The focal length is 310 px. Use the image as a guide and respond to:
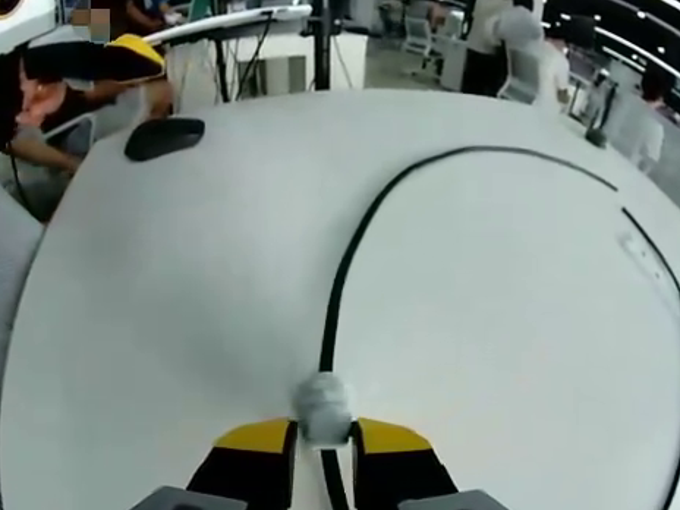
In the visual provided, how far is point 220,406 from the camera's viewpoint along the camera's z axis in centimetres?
12.1

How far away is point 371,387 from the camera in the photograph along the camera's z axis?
0.14 m

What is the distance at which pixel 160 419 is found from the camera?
0.11m

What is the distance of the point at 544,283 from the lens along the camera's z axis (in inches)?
7.62

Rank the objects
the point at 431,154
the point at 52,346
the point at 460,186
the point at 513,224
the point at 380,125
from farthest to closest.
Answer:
the point at 380,125
the point at 431,154
the point at 460,186
the point at 513,224
the point at 52,346

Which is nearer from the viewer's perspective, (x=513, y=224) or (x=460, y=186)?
(x=513, y=224)

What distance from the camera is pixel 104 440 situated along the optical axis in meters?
0.10

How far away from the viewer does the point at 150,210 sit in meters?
0.22

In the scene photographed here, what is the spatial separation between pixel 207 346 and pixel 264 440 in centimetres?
7.5

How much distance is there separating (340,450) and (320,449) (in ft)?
0.05

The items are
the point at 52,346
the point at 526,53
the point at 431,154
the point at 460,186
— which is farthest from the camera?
the point at 526,53

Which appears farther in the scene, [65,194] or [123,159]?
[123,159]

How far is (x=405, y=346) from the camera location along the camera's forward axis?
15.3cm

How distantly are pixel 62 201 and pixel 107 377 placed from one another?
0.24 meters

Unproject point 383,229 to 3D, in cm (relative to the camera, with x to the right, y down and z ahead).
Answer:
(3.1, -1.8, 21.8)

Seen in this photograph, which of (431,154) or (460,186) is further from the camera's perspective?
(431,154)

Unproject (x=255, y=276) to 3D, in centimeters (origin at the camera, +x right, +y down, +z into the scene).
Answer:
(-5.0, 1.2, 17.9)

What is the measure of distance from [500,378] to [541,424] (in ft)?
0.12

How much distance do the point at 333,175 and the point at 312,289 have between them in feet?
0.42

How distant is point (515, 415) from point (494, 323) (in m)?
0.06

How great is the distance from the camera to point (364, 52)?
155.0cm

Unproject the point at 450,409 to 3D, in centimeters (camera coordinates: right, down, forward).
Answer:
(5.4, 7.3, 12.9)

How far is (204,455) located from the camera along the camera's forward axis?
104 millimetres
